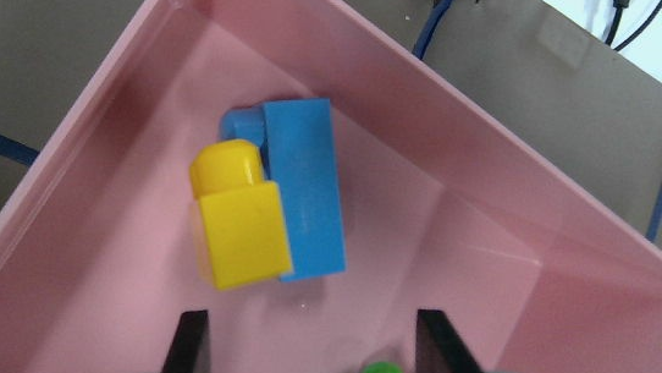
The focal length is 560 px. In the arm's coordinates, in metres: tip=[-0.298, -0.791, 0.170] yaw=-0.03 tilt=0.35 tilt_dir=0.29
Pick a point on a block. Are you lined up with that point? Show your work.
Block: at (240, 219)
Spot straight below the gripper: (230, 257)
Gap right in the picture ~ 0.006 m
Gap up in the picture ~ 0.016 m
Picture right, in the arm's axes = (cos(yaw), sin(yaw)) = (cos(-0.03), sin(-0.03)) = (1.000, -0.030)
Picture up, in the arm's axes = (-sin(yaw), cos(yaw)) = (0.030, 1.000)
Move = gap right * picture right + gap up * picture up = 0.006 * (1.000, -0.030) + 0.016 * (0.030, 1.000) = (0.006, 0.016) m
New position = tip + move = (-0.298, -0.791) + (0.006, 0.016) = (-0.292, -0.775) m
Length of the move = sqrt(0.006**2 + 0.016**2) = 0.017 m
Lined up (within 0.02 m)? 0.017 < 0.02, so yes
